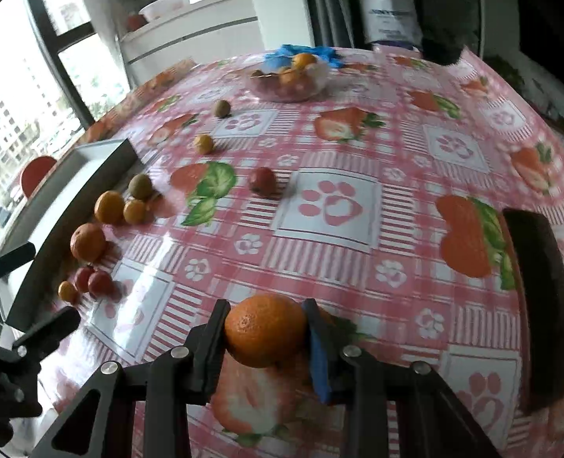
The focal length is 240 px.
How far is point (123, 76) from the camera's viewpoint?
4.277ft

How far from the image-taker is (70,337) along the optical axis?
0.137 meters

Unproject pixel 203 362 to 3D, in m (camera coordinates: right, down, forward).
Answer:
(-0.025, 0.043, 0.066)

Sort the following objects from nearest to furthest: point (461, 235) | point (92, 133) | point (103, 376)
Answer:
point (103, 376) < point (461, 235) < point (92, 133)

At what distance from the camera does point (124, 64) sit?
4.037ft

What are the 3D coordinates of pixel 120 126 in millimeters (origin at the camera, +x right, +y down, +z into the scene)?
(-355, -241, 417)

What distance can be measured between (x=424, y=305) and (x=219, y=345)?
4.62 inches

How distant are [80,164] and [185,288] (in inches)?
16.13

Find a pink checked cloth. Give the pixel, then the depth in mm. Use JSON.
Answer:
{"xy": [329, 209], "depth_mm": 176}

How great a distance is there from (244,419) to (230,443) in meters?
0.018

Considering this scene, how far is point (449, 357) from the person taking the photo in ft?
0.327

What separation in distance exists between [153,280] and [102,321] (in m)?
0.061

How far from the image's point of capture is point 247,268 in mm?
157

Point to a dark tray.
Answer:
(541, 300)

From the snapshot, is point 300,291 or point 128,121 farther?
point 128,121

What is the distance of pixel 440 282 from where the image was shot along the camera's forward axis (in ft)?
0.421

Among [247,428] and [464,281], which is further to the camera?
[464,281]

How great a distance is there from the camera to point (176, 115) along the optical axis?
0.358 metres

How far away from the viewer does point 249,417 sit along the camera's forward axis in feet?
0.323
